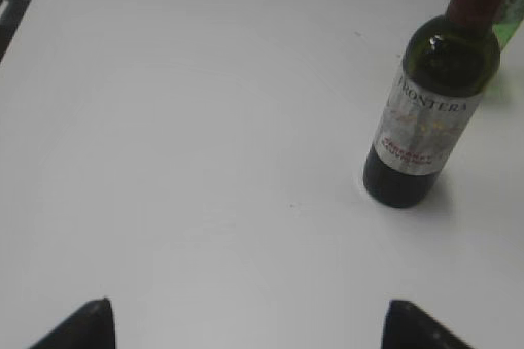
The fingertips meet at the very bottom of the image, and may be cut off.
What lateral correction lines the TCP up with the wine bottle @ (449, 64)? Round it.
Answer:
right 13 cm
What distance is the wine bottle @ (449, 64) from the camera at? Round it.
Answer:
33 cm
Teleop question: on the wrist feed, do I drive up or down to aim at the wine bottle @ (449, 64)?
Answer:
up
